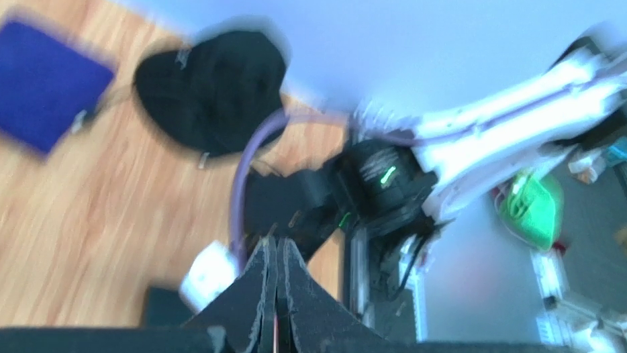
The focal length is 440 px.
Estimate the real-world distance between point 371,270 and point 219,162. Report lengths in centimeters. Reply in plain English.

The real-world distance between point 371,270 and point 219,162 is approximately 29.8 cm.

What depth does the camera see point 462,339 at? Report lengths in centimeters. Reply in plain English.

The distance between the lens and point 462,339 is 75.7 cm.

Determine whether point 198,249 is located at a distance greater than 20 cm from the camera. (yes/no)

yes

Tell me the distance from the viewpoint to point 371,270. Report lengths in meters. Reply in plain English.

The distance from the camera to point 371,270 is 0.708 m.

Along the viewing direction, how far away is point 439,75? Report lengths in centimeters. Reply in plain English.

Point 439,75 has a depth from the camera of 77.5 cm.

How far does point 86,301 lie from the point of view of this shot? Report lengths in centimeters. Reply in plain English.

Along the camera's viewing axis, point 86,301 is 45.4 cm out.

